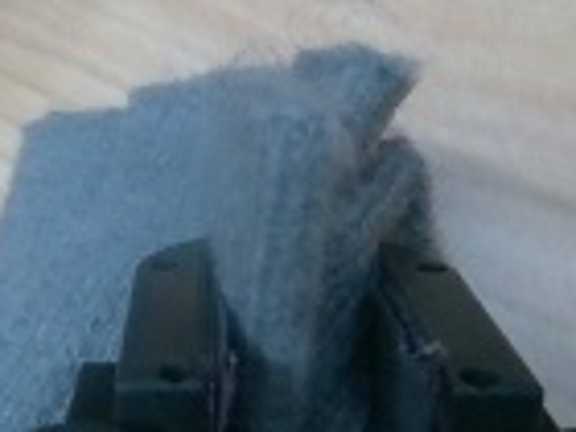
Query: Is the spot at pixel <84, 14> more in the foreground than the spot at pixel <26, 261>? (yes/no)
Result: no
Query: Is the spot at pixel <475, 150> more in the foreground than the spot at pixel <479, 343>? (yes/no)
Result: no
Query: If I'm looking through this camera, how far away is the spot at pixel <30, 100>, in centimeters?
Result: about 19.3 centimetres
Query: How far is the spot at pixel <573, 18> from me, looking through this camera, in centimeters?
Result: about 17.2 centimetres
